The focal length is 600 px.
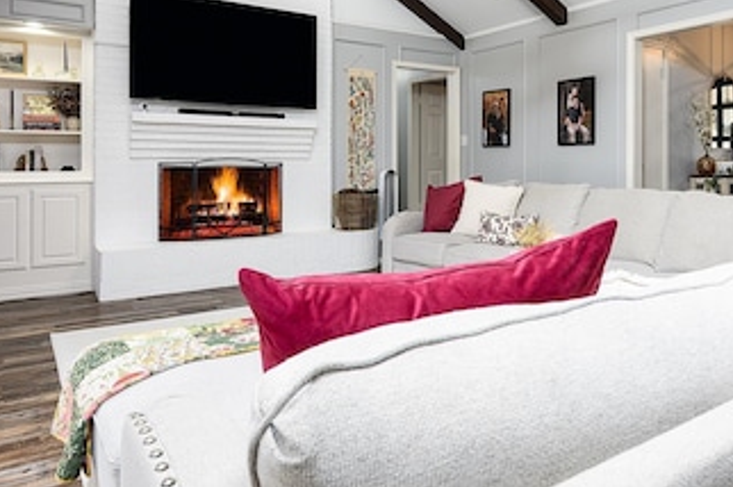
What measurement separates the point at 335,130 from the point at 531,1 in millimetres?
2166

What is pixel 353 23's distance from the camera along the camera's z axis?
224 inches

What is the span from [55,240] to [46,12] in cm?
169

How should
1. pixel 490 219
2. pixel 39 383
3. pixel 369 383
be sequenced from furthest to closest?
pixel 490 219
pixel 39 383
pixel 369 383

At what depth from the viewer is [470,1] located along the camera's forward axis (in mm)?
5428

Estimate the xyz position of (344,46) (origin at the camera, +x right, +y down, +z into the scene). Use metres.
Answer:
(-0.19, -1.93, 5.67)

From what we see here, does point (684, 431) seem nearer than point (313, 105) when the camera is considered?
Yes

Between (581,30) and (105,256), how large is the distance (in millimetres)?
4167

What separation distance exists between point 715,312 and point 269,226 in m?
4.92

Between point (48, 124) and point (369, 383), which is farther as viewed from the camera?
point (48, 124)

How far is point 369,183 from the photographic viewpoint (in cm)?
604

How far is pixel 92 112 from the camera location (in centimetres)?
482

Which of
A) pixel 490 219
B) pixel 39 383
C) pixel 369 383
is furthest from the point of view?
pixel 490 219

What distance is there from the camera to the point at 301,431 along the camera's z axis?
490 mm

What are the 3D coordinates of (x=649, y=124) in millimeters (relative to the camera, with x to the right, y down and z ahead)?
(2648, -1118, 5237)

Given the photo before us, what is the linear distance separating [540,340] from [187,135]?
486cm

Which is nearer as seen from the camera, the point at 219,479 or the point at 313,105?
the point at 219,479

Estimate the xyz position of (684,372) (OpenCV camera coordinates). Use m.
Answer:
(0.37, 0.15, 0.69)

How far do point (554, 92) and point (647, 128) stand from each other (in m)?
0.96

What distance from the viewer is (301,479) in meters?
0.50

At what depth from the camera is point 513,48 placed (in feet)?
18.1

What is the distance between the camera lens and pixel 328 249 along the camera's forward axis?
5434 mm

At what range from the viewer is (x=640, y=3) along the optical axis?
4260mm
